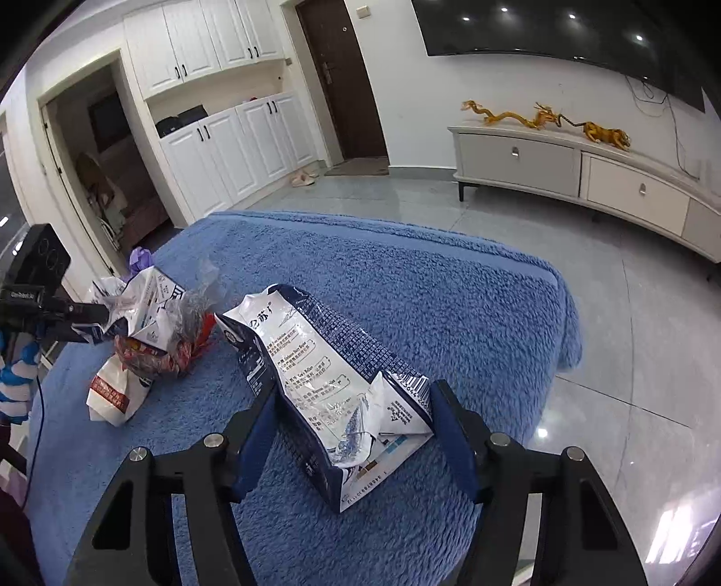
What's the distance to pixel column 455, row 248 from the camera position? Approx. 19.9 cm
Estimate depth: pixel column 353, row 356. Approx. 12.6 cm
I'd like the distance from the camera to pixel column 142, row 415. Approx. 15.0 cm
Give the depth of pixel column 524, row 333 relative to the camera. Approx. 13.1 cm
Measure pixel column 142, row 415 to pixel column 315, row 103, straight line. Approx. 289.6 cm
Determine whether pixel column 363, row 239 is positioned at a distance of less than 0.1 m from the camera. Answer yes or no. No
